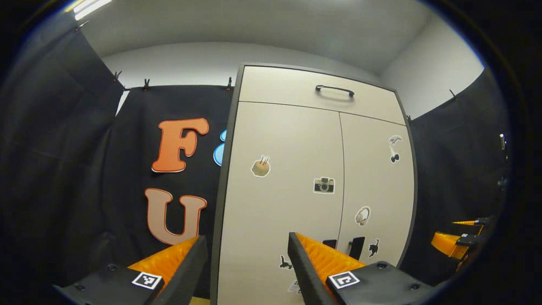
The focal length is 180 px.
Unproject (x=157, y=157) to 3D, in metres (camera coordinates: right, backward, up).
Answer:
(-0.536, -0.701, -0.028)

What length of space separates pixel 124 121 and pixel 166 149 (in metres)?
0.356

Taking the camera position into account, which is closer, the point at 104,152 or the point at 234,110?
the point at 234,110

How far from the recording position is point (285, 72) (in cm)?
45.3

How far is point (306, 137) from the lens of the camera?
38.3 cm

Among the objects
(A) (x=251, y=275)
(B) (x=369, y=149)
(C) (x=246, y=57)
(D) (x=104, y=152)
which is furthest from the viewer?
(C) (x=246, y=57)

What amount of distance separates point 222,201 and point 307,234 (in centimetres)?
19.3

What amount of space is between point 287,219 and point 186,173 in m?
0.570

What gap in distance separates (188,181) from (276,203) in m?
0.530

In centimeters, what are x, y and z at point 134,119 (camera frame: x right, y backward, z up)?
(-74.6, -72.3, 21.8)

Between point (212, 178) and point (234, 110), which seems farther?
point (212, 178)

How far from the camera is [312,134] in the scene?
386 millimetres

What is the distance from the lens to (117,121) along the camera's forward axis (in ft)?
2.212

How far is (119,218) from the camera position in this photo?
53.7 centimetres

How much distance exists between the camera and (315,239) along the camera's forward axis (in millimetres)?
312

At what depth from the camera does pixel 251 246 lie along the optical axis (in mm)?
298

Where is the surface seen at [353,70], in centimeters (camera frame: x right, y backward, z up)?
(108.5, -181.1, 116.4)

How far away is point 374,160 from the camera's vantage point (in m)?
0.375

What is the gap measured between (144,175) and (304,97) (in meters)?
0.780

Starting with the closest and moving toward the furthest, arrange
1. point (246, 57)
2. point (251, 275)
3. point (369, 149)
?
point (251, 275)
point (369, 149)
point (246, 57)

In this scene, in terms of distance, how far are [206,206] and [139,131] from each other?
57.9 centimetres

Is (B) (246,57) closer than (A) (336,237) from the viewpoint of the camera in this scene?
No

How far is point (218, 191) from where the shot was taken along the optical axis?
32.8cm
